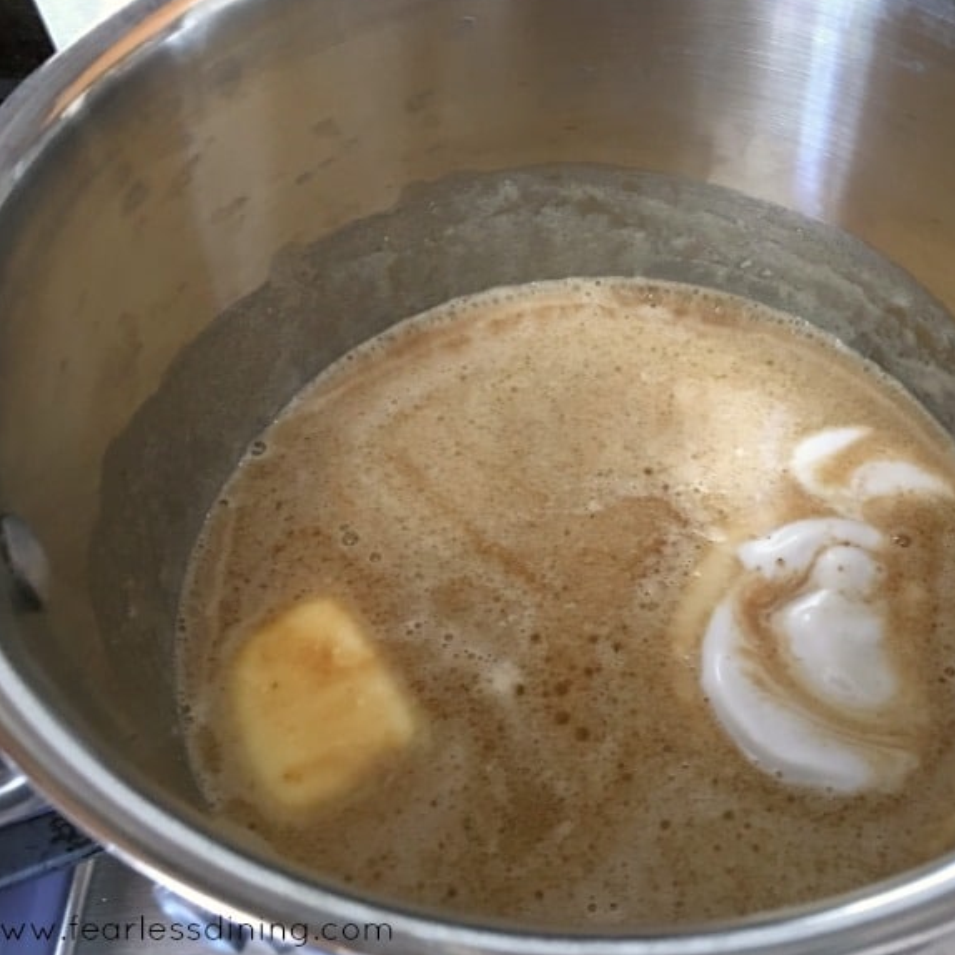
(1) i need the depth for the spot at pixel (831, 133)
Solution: 363 millimeters
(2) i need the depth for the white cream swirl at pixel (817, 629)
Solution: 356 millimeters
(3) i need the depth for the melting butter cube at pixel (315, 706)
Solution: 346 millimeters
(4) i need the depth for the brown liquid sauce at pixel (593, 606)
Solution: 358 millimeters
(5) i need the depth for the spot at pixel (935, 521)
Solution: 376 millimeters
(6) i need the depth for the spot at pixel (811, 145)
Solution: 368 millimeters
